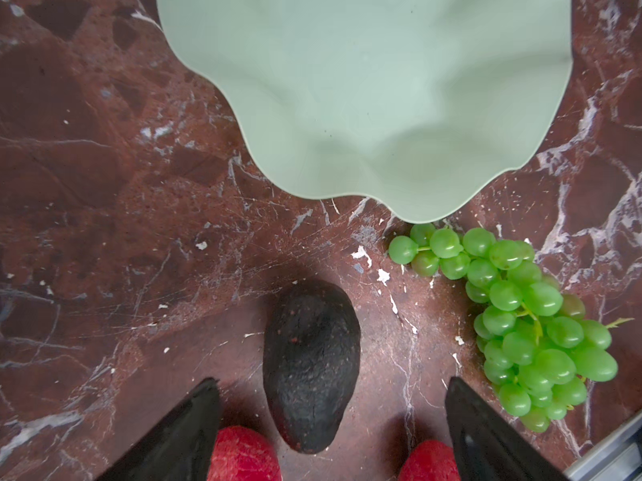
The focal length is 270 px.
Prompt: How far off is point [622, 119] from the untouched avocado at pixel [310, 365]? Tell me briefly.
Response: The untouched avocado at pixel [310, 365] and point [622, 119] sit about 0.353 m from each other.

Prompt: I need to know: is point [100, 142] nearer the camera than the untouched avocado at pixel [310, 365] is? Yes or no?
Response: No

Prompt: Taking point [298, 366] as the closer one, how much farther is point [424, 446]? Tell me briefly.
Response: The extra depth of point [424, 446] over point [298, 366] is 0.054 m.

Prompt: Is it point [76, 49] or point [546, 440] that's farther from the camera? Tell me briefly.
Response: Of point [76, 49] and point [546, 440], the more distant from the viewpoint is point [546, 440].

